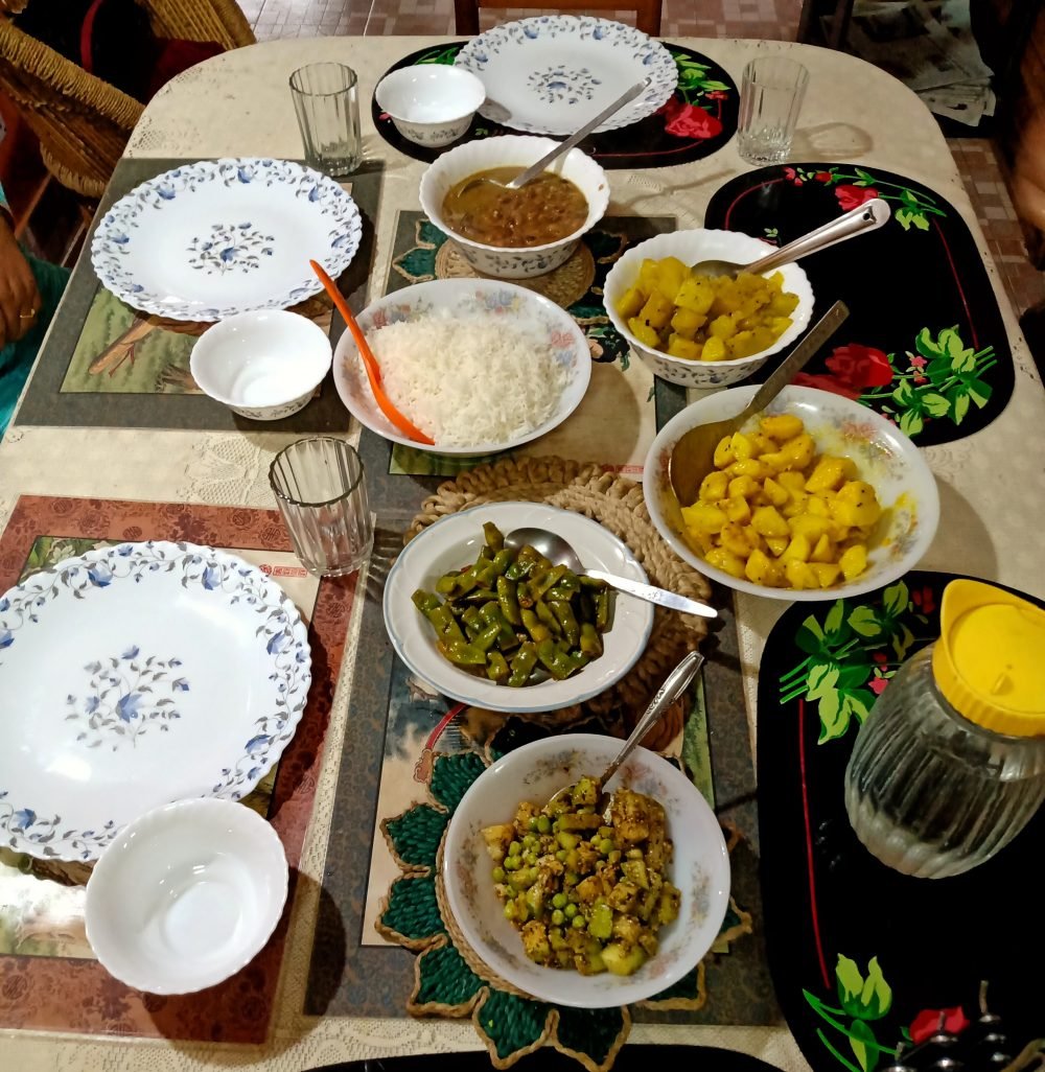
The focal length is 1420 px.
The real-world distance between the bowl of green beans at (x=513, y=610) and the black oval placemat at (x=627, y=143) is approximately sixty-seven centimetres.
From where the picture was taken, the white ceramic bowl at (x=833, y=439) is about one hundred twenty centimetres away.
The distance from the camera to the bowl of yellow potato curry at (x=798, y=496) is one hundred fifteen centimetres.
